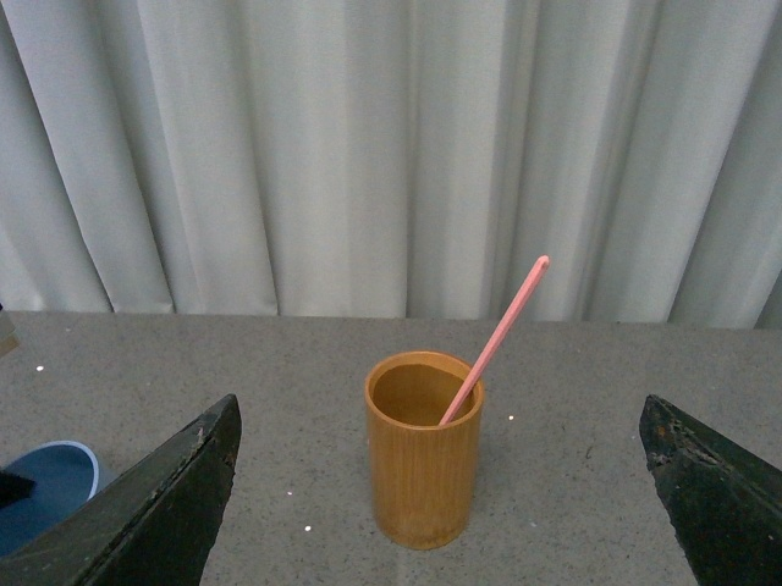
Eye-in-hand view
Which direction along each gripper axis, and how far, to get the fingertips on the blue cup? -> left: 23.3 cm / down: 20.0 cm / forward: 15.2 cm
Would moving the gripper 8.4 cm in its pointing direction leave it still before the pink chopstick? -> yes
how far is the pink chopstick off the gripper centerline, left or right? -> right: 7.8 cm
